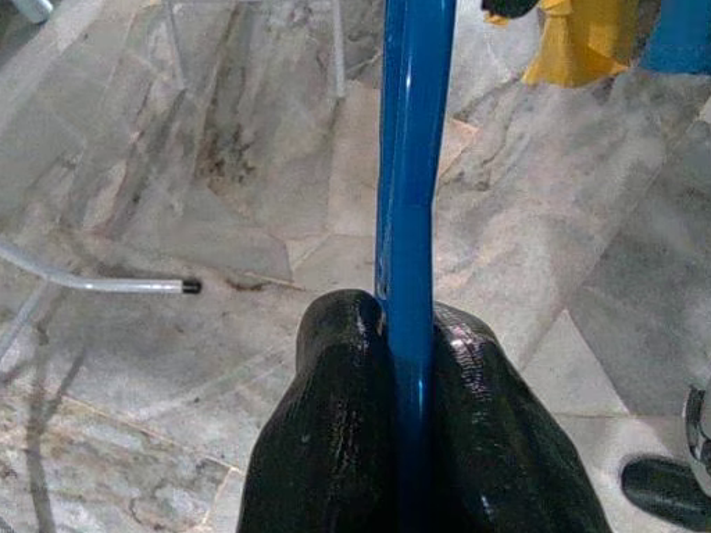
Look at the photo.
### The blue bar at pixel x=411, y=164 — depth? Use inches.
~2.9in

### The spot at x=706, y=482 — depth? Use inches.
~16.5in

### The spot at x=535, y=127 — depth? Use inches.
~41.1in

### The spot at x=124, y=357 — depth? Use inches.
~38.2in

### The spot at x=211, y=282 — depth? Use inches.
~39.7in

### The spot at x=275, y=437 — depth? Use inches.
~2.5in

